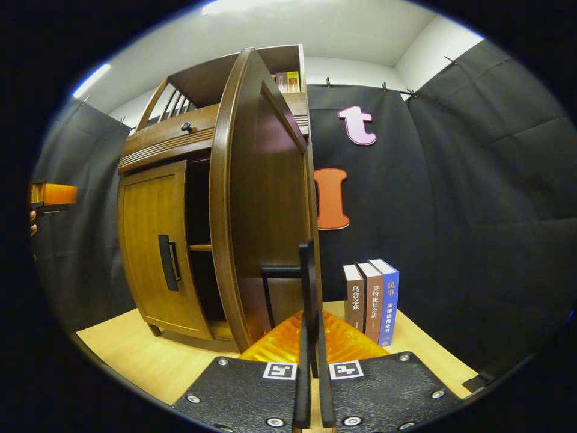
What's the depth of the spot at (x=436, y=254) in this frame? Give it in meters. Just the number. 0.707
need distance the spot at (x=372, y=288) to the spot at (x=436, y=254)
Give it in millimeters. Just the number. 622
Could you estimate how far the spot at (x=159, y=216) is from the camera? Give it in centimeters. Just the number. 40.4
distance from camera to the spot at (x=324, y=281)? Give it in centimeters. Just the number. 81.0
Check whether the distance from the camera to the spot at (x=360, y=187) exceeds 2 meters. no
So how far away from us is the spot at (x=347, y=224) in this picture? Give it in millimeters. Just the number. 814
